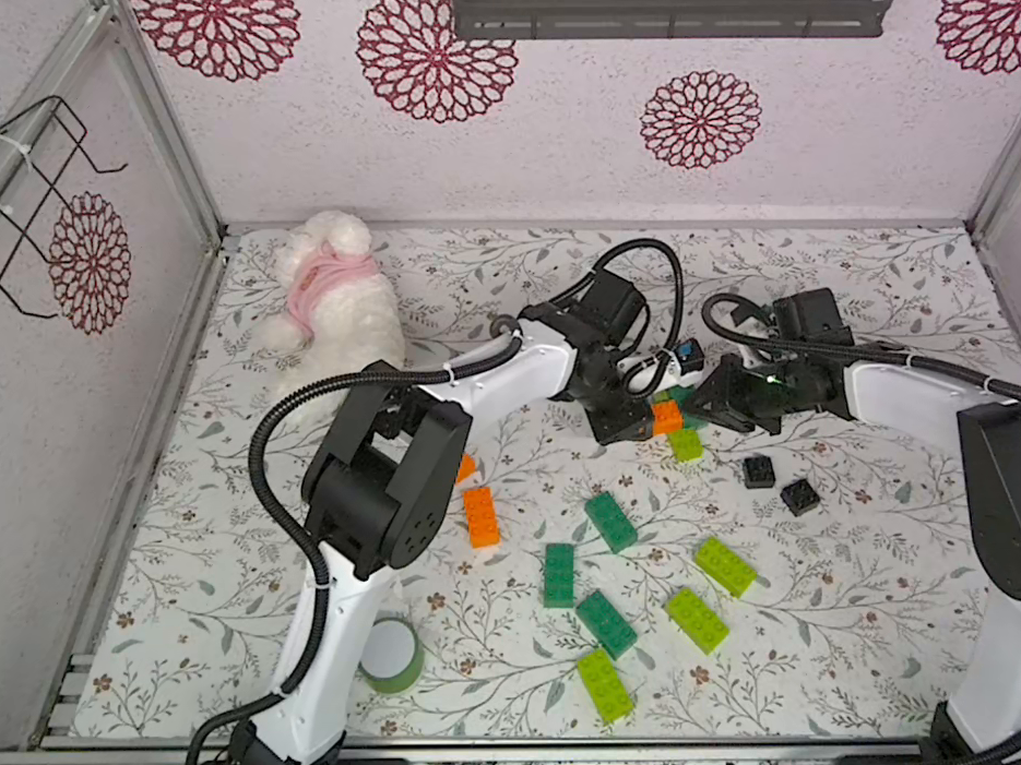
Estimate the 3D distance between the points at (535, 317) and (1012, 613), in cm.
44.1
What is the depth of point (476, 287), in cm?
116.6
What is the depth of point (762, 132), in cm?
116.4
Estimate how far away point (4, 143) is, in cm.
79.4
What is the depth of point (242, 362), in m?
1.08
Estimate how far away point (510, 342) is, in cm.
68.7
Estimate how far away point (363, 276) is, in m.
1.05
